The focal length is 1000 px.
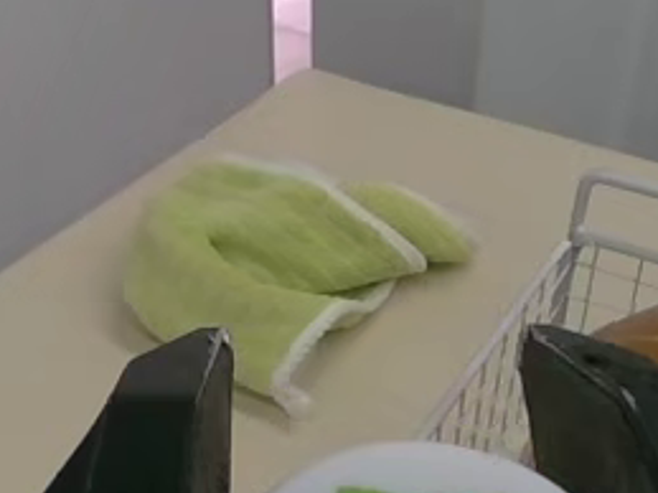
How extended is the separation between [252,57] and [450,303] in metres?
0.410

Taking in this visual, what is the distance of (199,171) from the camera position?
558mm

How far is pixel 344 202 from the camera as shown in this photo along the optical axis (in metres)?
0.532

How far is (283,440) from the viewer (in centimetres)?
48.6

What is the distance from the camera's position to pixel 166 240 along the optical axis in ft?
1.677

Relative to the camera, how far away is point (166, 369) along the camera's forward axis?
0.085m

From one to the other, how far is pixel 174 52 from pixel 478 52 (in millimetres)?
253

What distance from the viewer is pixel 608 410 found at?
8.0cm

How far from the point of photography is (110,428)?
75mm

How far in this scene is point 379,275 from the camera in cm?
53.6

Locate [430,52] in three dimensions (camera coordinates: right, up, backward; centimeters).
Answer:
(8.8, 16.8, -87.2)

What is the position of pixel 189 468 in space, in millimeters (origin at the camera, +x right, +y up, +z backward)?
(-10, -16, -71)

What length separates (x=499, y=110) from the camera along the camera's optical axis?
89.1 centimetres

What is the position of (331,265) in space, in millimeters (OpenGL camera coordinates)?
(1, -10, -522)
